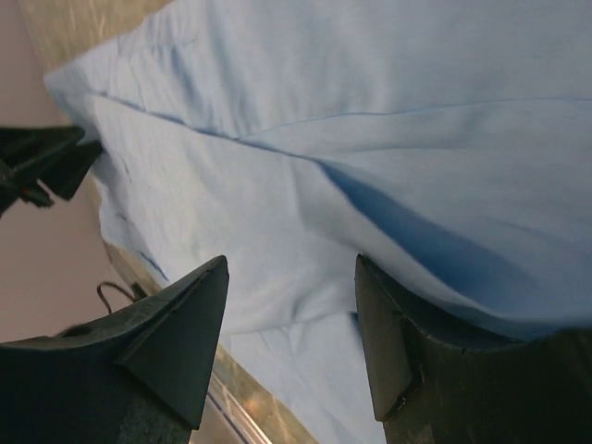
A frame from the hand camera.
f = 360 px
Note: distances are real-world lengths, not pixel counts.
The spot at pixel (28, 238) and the spot at pixel (328, 199) sit about 29 in from each other.
The depth of the spot at pixel (28, 238) is 26 in.
Checking the spot at pixel (88, 311) against the spot at pixel (328, 199), the one with less depth is the spot at pixel (328, 199).
Going straight from the spot at pixel (431, 13) to the spot at pixel (500, 211) covers 2 in.
From the camera, the spot at pixel (245, 215) is more distant than the spot at pixel (500, 211) by 4 in.
The distance between the camera and the spot at pixel (413, 220) comes out to 5 in.
